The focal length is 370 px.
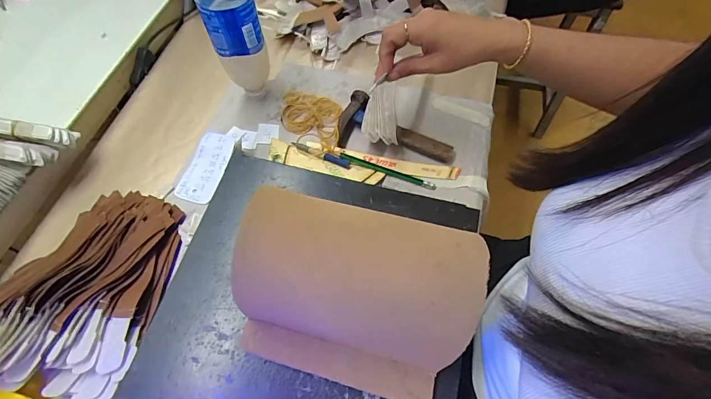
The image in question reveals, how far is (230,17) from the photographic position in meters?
0.411

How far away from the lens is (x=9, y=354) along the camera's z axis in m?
0.314

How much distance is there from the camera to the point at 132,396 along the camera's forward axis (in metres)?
0.319

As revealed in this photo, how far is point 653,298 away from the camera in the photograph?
0.198 m

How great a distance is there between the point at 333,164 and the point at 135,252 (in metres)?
0.261

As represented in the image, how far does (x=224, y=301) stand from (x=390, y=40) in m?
0.324

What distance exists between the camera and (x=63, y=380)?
13.26 inches

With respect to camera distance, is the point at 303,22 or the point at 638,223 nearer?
the point at 638,223

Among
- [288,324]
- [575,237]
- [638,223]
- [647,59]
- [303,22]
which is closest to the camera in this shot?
[638,223]

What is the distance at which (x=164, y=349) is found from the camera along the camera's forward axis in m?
0.339

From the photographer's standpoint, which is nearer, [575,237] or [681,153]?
[681,153]

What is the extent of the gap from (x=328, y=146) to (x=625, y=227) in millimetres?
350

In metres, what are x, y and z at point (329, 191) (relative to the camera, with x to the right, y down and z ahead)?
(-0.032, -0.009, 0.432)

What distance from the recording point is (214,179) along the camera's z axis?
0.482m

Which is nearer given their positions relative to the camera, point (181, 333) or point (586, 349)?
point (586, 349)

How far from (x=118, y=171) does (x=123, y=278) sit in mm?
164

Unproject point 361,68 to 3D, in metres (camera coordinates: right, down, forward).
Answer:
(0.007, -0.204, 0.590)

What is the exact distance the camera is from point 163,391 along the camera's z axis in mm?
324

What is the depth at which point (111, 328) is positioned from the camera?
0.354 m

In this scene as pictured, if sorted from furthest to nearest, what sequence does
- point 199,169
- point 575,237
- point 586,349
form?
point 199,169
point 575,237
point 586,349

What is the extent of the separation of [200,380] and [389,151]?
0.352m

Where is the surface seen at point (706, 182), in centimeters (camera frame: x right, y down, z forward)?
(18.1, -0.8, 20.5)

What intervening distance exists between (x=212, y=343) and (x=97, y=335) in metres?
0.119
